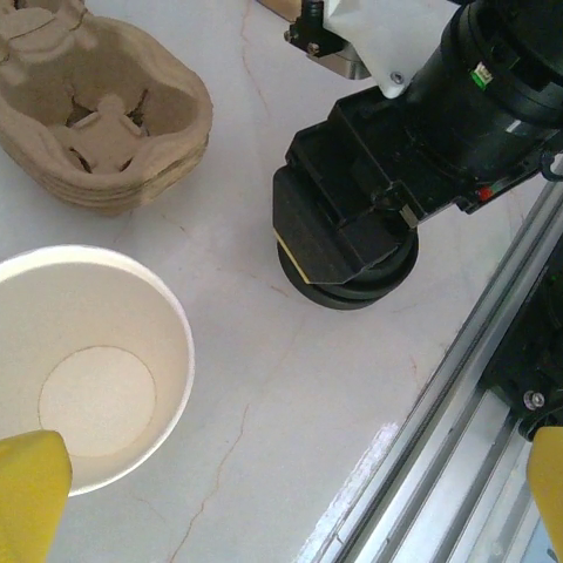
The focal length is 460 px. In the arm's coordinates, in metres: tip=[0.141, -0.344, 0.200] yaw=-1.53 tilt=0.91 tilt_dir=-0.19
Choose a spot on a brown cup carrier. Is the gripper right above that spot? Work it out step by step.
Brown cup carrier: at (95, 110)
Spot straight below the gripper: (205, 476)
Offset right in the image ≈ -0.087 m
Offset up in the image ≈ 0.213 m
Image right, in the arm's axes = (cos(yaw), sin(yaw)) = (cos(-1.53), sin(-1.53)) = (0.041, -0.999)
Image up, in the arm's axes = (-sin(yaw), cos(yaw)) = (0.999, 0.041)
Move = offset right × image right + offset up × image up = -0.087 × (0.041, -0.999) + 0.213 × (0.999, 0.041) = (0.209, 0.096) m
New position = tip + move = (0.141, -0.344) + (0.209, 0.096) = (0.350, -0.248) m
Distance to move = √(0.209² + 0.096²) = 0.230 m
Lined up (within 0.02 m)? 0.230 ≥ 0.02, so no
